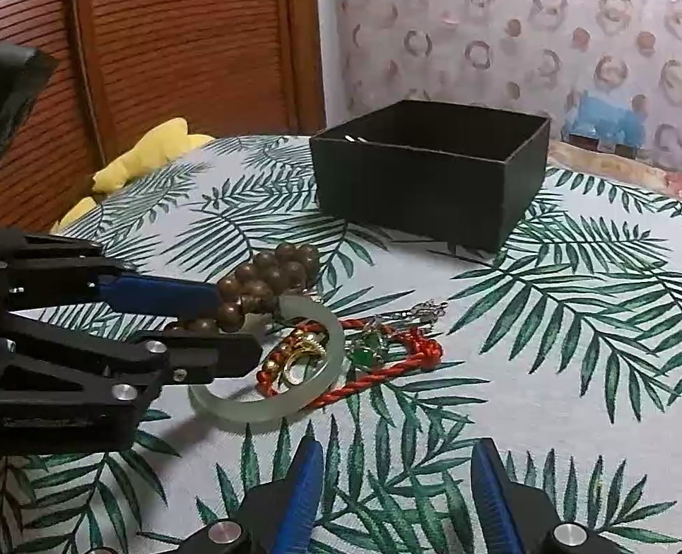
How far from pixel x=493, y=7 is pixel x=603, y=181, in cm? Leave out the unit. Answer: 187.9
How much distance separates the camera from pixel x=260, y=160, in cm? Leave out the unit. Answer: 43.5
camera to pixel x=493, y=7 distance pls
Give it in cm. Leave out the unit. Answer: 168.3
nearer the camera? pixel x=603, y=181 or pixel x=581, y=25 Answer: pixel x=603, y=181
Depth estimate for pixel x=174, y=248, please. Give it in cm. Leave out the unit. Answer: 29.7
Length of the straight line joining pixel x=260, y=160 and pixel x=581, y=25, in cm? Leave out the unit. Answer: 187.8
Is pixel x=147, y=137 at less than 46 centimetres from the camera? Answer: No
Quick sanity check: pixel x=157, y=274 more than 36 centimetres out from the camera? Answer: No
